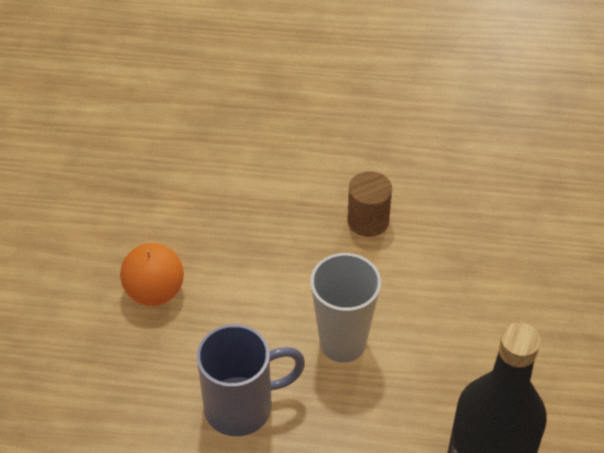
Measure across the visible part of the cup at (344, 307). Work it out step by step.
True size ≈ 6.0 cm
Edge pixels: (314, 307), (375, 307)
Size in pixels = 375 - 314 = 61 px
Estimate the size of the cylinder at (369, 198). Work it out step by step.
True size ≈ 7.4 cm
Edge pixels: (366, 236), (372, 171)
Size in pixels = √((372 - 366)² + (236 - 171)²) = 65 px
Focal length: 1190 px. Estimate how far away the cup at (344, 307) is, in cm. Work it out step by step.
Depth = focal length × true size / size in pixels = 1190 × 6.0 / 61 = 117.0 cm
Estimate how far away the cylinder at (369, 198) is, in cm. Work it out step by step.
Depth = focal length × true size / size in pixels = 1190 × 7.4 / 65 = 135.5 cm
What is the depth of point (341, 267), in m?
1.215
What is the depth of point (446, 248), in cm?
134.9
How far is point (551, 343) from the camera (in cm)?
127.1
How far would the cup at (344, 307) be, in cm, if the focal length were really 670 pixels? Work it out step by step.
Depth = focal length × true size / size in pixels = 670 × 6.0 / 61 = 65.9 cm
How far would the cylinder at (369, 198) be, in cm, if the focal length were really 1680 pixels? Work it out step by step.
Depth = focal length × true size / size in pixels = 1680 × 7.4 / 65 = 191.3 cm
